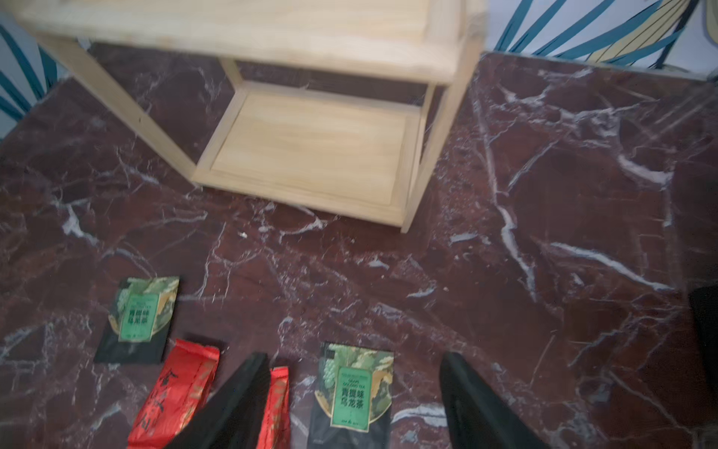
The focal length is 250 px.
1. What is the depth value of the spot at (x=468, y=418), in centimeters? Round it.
approximately 8 centimeters
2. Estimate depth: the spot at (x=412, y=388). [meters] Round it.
approximately 0.26 meters
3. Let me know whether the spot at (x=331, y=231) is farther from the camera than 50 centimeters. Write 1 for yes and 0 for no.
0
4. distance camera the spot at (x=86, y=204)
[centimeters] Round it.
approximately 37 centimeters
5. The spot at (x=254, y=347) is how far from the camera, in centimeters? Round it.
approximately 28 centimeters
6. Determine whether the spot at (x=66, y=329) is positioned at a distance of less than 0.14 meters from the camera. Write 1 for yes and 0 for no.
0
